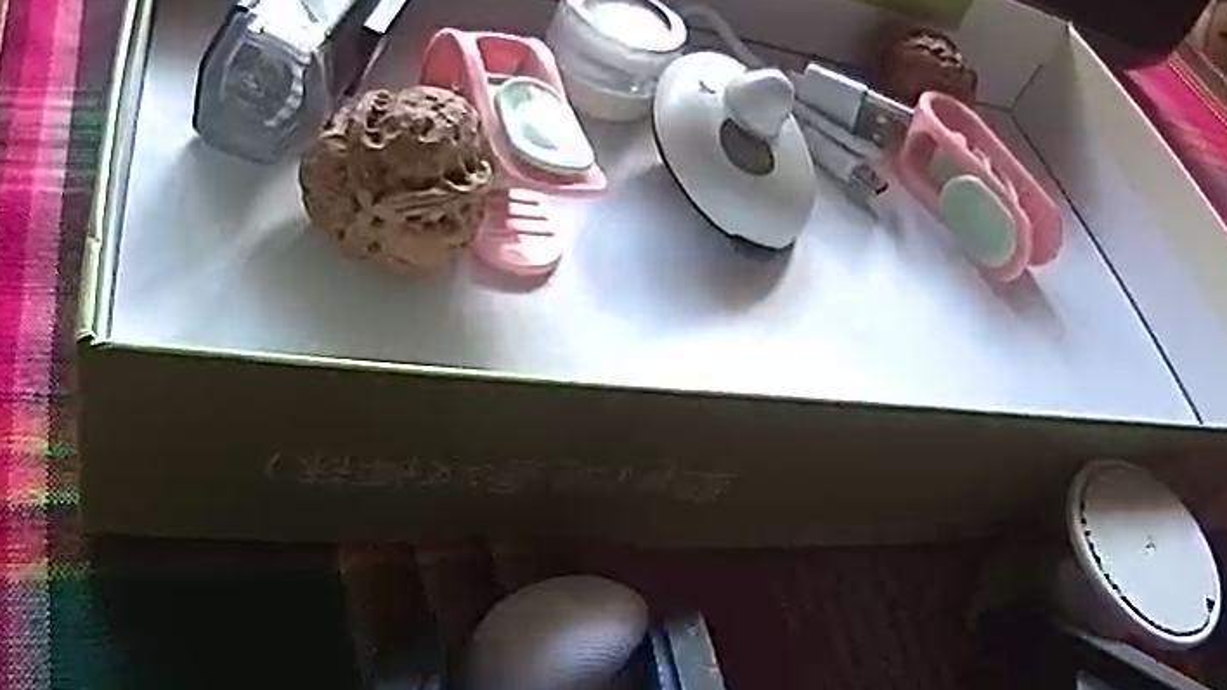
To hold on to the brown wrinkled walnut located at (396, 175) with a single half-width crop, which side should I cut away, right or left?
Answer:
Right
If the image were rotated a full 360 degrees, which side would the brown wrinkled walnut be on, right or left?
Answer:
Left
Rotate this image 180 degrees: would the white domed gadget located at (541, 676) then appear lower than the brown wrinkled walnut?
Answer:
No
